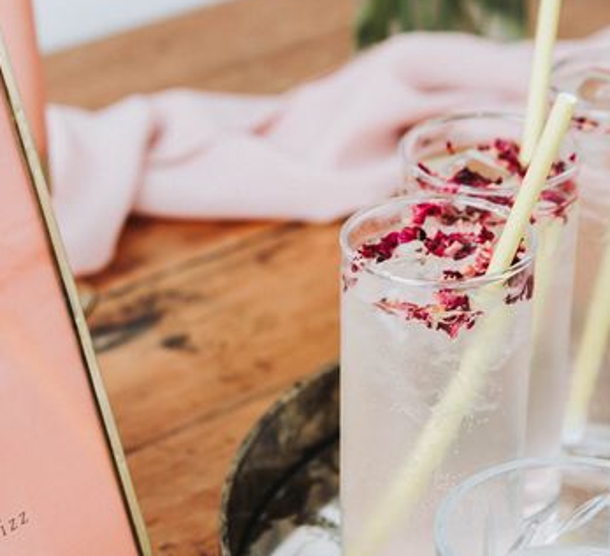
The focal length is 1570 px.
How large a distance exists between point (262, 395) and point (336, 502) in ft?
0.44

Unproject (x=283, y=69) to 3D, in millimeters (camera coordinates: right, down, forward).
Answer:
(-19, -178, 1360)

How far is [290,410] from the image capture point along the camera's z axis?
2.68 feet

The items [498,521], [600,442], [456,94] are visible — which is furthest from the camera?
[456,94]

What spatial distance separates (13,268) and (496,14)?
31.6 inches

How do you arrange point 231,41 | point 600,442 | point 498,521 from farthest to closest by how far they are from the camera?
point 231,41, point 600,442, point 498,521

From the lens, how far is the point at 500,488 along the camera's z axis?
2.08 feet

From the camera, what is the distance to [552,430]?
0.81 meters

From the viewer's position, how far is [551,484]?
64 cm

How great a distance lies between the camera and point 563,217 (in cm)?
76

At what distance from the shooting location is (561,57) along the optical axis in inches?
36.6

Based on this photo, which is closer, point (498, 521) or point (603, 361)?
point (498, 521)

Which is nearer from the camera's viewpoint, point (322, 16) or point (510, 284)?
point (510, 284)

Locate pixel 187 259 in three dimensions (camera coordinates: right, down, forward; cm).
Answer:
(-8, -1, 110)

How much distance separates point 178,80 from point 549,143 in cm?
74

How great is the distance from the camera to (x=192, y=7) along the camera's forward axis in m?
1.55

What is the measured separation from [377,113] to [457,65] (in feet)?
0.29

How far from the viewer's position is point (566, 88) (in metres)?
0.88

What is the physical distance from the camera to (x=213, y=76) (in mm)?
1353

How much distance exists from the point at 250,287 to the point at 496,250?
0.42 metres

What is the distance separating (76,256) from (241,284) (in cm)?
11

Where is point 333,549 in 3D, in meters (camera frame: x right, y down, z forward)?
(0.01, 0.13, 0.77)

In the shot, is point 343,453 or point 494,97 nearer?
point 343,453
